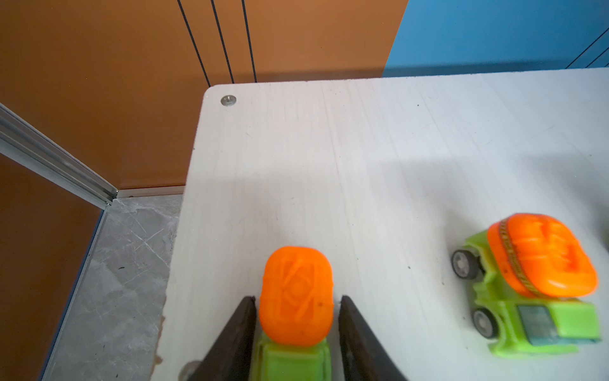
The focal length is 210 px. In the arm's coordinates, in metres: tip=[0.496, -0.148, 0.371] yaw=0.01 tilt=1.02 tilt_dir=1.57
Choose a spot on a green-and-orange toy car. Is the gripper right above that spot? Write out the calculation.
Green-and-orange toy car: pixel (529, 258)
Going straight down, the gripper lands at: (295, 309)
Gap right in the picture ≈ 0.086 m
Gap up in the picture ≈ 0.013 m
Picture right, in the arm's axes = (cos(yaw), sin(yaw)) = (cos(0.01), sin(0.01)) = (1.000, 0.010)
Picture up, in the arm's axes = (-sin(yaw), cos(yaw)) = (-0.010, 1.000)
Move = gap right × picture right + gap up × picture up = 0.086 × (1.000, 0.010) + 0.013 × (-0.010, 1.000) = (0.086, 0.014) m
New position = tip + move = (0.496, -0.148) + (0.086, 0.014) = (0.582, -0.134) m
Length of the move = √(0.086² + 0.014²) = 0.087 m
Lined up (within 0.02 m)? 0.087 ≥ 0.02, so no
